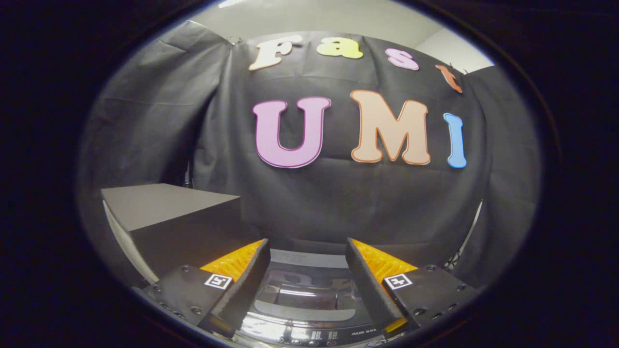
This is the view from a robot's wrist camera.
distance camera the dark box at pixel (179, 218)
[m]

0.155 metres

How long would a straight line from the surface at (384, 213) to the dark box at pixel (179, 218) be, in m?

0.568 metres

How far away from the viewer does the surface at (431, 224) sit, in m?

0.490 metres

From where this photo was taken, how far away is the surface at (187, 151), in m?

0.497 metres

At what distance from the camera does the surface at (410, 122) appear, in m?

0.466 metres

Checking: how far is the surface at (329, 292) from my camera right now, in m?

0.266 metres

